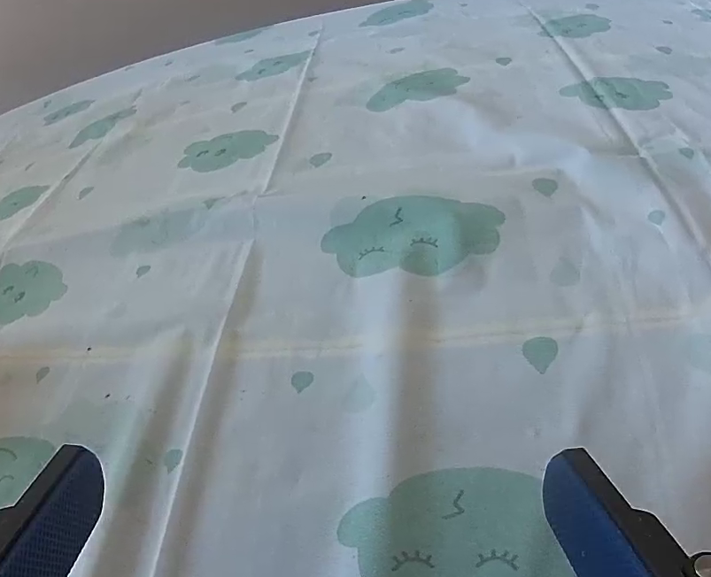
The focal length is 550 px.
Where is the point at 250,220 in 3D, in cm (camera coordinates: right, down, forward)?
(-5.0, -3.2, 25.3)

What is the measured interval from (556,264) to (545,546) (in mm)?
104

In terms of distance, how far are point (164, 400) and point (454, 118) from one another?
0.670 feet

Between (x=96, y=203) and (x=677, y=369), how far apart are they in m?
0.318

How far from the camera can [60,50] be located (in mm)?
742

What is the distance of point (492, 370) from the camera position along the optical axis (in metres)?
0.164

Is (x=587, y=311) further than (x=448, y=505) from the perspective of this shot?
Yes

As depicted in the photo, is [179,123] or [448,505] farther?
[179,123]

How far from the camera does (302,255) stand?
0.739 feet

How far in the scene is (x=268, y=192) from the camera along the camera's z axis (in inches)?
10.50

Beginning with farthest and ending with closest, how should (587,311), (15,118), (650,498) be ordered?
(15,118) → (587,311) → (650,498)

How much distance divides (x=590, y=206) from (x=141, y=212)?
229mm

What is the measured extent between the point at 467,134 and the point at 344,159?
2.53 inches

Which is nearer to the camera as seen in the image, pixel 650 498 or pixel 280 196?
pixel 650 498

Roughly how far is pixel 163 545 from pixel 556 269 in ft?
0.524

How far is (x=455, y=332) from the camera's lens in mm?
178

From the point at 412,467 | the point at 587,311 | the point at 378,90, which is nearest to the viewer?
the point at 412,467

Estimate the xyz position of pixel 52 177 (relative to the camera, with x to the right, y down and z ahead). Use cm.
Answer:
(-23.3, -8.7, 36.9)

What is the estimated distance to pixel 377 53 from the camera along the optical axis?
377 mm

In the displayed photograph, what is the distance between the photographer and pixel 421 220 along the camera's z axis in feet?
0.734

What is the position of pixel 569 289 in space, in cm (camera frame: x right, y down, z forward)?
(7.4, 0.0, 17.9)

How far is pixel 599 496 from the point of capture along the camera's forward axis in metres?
0.089

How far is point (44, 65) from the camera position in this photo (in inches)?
29.90
